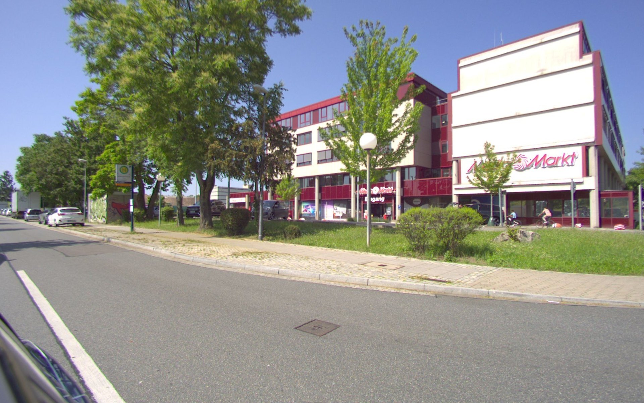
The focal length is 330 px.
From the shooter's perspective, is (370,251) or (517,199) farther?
(517,199)

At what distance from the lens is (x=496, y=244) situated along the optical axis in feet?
32.1

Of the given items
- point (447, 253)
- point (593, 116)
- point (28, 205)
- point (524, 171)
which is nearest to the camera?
point (447, 253)

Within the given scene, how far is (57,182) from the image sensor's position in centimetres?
3885

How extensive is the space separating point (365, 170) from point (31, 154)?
51.8m

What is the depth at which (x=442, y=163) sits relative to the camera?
44493mm

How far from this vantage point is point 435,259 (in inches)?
337

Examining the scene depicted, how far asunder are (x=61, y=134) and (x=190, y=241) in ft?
125

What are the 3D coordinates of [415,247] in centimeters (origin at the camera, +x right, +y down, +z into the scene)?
(291, 133, 987)

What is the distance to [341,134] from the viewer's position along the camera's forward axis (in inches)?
490

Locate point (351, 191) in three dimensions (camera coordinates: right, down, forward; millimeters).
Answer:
(5095, -1307, 49193)

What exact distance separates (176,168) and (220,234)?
502 cm

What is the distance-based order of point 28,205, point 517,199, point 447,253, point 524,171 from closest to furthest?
point 447,253 < point 524,171 < point 517,199 < point 28,205

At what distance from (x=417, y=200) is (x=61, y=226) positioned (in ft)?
128

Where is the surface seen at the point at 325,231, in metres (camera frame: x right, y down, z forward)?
(0.38, 1.31, 14.37)

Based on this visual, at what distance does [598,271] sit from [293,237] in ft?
29.6

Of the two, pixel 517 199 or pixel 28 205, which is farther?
pixel 28 205

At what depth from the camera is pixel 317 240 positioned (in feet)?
40.5

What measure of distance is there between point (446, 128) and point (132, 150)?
36.9 metres

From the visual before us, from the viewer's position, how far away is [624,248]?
8.34 metres

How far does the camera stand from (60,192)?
3819cm

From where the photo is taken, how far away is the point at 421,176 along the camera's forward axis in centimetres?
4324
